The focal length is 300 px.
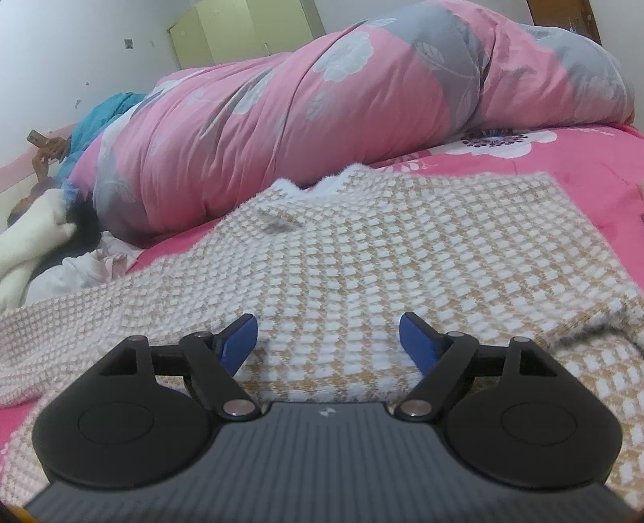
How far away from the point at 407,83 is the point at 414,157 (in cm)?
11.5

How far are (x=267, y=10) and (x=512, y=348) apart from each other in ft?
7.403

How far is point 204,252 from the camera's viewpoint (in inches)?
11.19

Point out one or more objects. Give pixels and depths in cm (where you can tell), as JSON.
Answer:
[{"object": "rolled pink-and-grey duvet", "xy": [342, 100], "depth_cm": 37.4}, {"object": "pink bedspread", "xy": [583, 157]}, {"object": "green cabinet", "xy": [241, 28], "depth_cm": 160.8}, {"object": "tan-and-white checked knit sweater", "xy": [402, 257]}]

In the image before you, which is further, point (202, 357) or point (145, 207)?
point (145, 207)

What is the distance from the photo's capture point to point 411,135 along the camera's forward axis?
1.365ft

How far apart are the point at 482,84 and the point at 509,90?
0.049m

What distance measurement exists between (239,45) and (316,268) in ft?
7.009

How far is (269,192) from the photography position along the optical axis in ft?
1.152

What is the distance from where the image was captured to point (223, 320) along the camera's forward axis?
0.170 meters

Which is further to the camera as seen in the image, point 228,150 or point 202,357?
point 228,150

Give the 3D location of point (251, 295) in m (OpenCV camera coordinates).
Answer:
(-0.048, 0.031, 0.196)

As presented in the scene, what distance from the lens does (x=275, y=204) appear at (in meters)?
0.297

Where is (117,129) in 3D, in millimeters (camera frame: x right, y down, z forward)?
(-406, -235, 450)

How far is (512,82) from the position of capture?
36.6 cm

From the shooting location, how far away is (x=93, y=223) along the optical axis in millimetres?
417

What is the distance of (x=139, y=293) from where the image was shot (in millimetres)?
247

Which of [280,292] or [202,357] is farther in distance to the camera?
[280,292]
